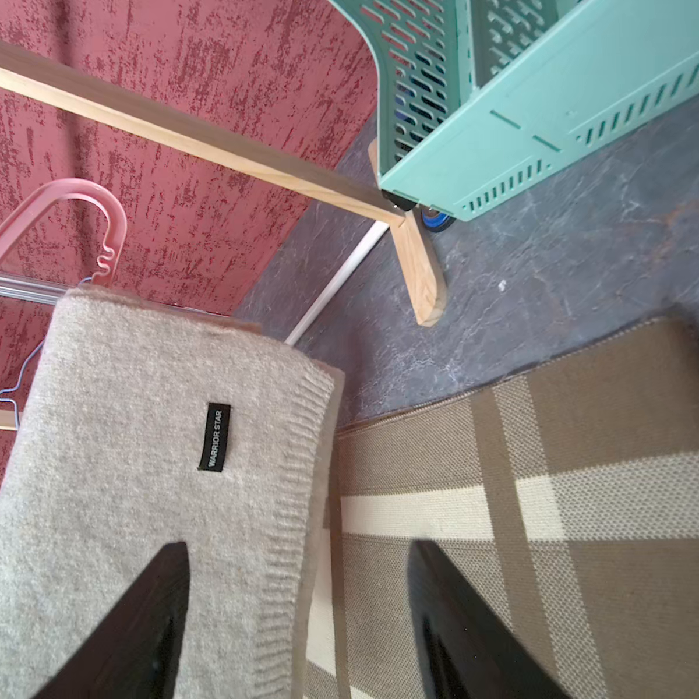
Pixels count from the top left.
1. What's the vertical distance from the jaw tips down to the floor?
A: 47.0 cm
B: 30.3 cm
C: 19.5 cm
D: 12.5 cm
C
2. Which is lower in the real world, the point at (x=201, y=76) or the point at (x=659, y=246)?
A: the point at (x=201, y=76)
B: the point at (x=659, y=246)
B
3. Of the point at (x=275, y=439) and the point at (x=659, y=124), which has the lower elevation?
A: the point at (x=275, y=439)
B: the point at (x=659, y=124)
B
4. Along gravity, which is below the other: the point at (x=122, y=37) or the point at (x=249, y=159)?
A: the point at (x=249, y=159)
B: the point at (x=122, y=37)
A
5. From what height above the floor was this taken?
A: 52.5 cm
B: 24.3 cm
B
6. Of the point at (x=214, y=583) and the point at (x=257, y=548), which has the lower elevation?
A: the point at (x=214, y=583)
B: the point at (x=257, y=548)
B
